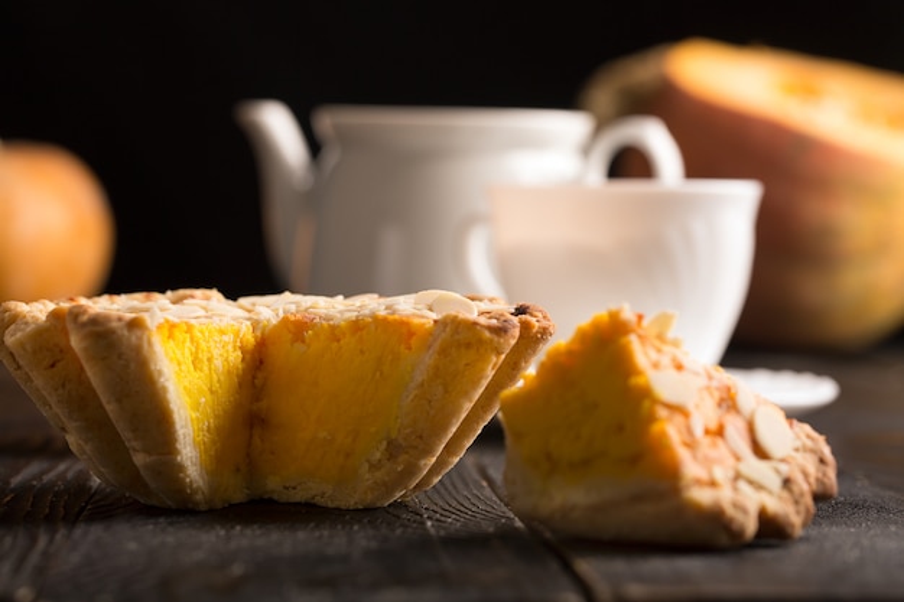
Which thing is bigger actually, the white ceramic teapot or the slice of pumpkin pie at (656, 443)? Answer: the white ceramic teapot
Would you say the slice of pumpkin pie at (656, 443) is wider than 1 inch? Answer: yes
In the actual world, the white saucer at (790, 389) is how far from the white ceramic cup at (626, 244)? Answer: about 3 inches
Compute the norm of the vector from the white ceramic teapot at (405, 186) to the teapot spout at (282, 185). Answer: about 3 inches
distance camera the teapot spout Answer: about 36 inches
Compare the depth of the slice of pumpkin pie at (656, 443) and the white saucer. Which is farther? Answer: the white saucer
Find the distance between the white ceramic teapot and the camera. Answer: about 34 inches
